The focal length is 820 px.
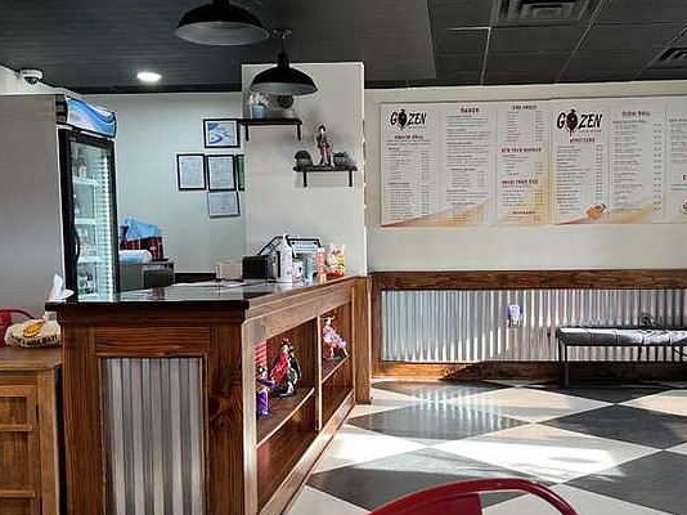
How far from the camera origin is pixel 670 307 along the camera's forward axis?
270 inches

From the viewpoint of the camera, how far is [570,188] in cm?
698

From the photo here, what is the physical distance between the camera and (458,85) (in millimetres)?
7076

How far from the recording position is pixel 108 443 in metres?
3.02

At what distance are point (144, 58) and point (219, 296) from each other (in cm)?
351

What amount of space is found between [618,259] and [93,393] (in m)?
5.16

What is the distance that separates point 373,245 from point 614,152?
7.26 ft

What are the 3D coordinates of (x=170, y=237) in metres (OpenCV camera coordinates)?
(-1.61, -0.18, 7.80)

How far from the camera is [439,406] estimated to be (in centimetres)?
598

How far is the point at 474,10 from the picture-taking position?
16.1 ft

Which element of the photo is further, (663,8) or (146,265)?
(146,265)

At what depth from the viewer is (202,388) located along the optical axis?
2.97 metres

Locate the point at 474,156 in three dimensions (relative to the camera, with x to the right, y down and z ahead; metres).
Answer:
(1.13, -0.87, 7.06)

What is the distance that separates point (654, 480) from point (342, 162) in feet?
10.00

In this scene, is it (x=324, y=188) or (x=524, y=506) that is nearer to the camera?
(x=524, y=506)

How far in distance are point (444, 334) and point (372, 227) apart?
3.71ft

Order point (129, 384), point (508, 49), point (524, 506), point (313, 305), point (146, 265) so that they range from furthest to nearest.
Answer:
point (146, 265)
point (508, 49)
point (313, 305)
point (524, 506)
point (129, 384)

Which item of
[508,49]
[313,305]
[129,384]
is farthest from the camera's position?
[508,49]

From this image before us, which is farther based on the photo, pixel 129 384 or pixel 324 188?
pixel 324 188

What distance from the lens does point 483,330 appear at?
7.09 metres

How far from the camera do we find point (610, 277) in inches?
271

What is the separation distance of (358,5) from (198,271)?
12.0 ft

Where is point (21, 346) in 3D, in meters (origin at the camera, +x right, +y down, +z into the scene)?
(-1.39, 0.39, 3.61)
